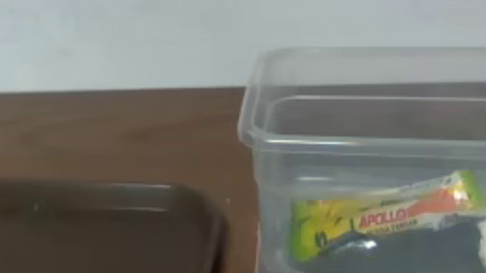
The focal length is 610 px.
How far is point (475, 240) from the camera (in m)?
0.34
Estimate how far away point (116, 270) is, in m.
0.38
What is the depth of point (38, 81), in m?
0.63
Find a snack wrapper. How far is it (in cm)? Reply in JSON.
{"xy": [427, 204], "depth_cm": 34.6}
